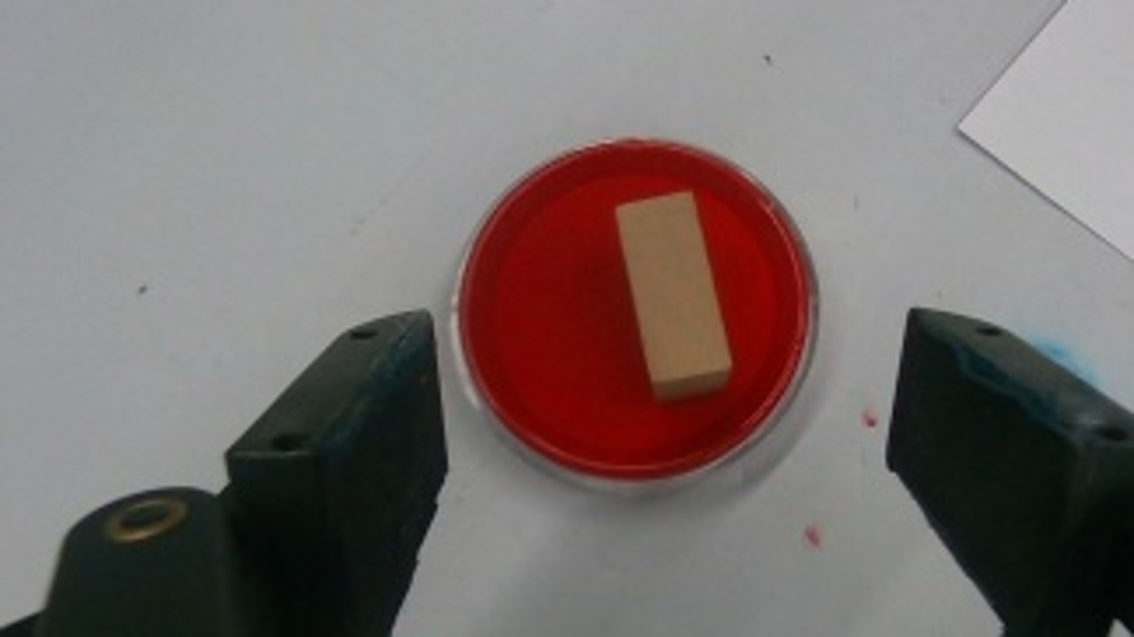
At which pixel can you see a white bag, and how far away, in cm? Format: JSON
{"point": null, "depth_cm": null}
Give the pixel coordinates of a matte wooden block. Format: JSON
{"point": [670, 295]}
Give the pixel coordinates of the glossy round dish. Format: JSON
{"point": [554, 344]}
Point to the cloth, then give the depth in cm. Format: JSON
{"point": null, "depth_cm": null}
